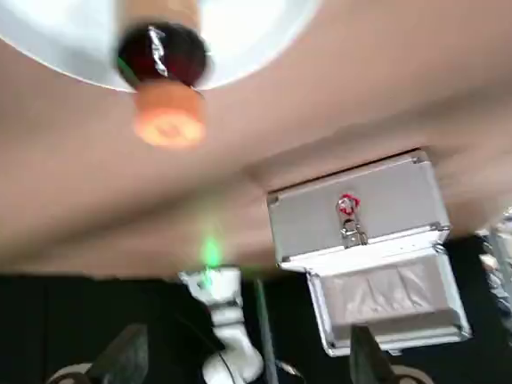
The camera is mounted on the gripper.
Q1. I want to know the distance between the gripper fingertips and the open kit at pixel x=373, y=239. Roughly is fine.
A1. 14 in from the fingertips.

